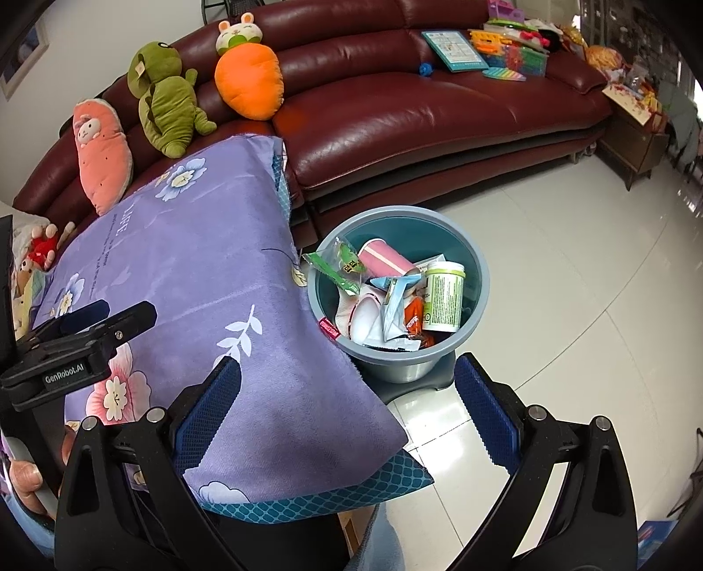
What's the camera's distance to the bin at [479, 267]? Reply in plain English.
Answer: About 31.5 centimeters.
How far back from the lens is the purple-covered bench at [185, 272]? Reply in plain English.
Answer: I'd say 31.5 centimeters.
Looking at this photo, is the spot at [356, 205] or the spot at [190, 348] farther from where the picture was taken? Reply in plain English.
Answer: The more distant is the spot at [356, 205].
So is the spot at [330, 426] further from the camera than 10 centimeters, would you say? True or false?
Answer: true
